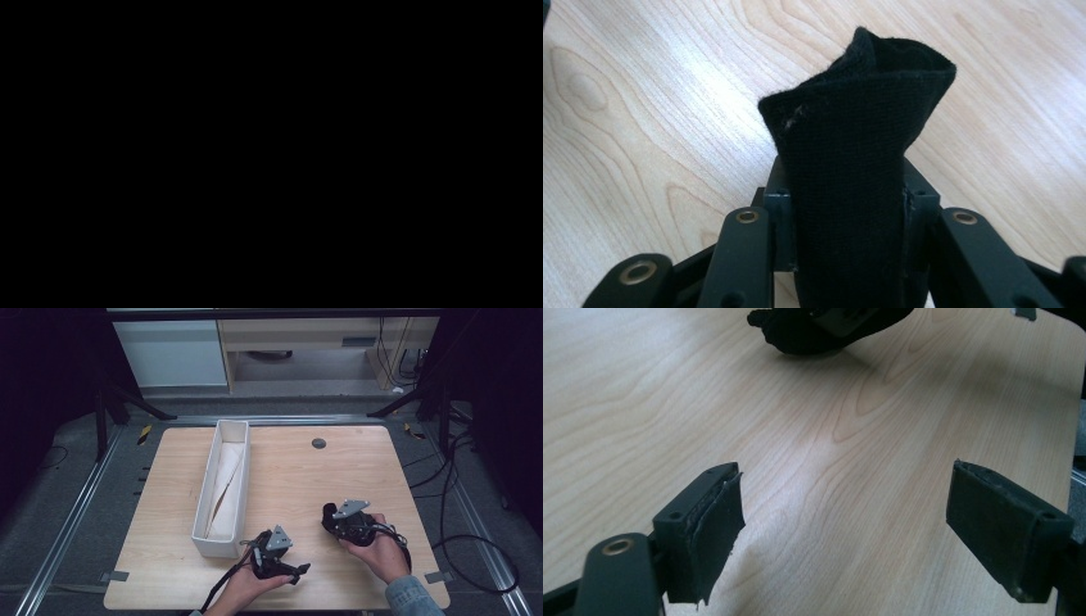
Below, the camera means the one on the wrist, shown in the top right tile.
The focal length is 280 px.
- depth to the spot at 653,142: 5 inches
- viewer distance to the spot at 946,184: 6 inches
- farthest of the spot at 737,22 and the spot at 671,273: the spot at 737,22
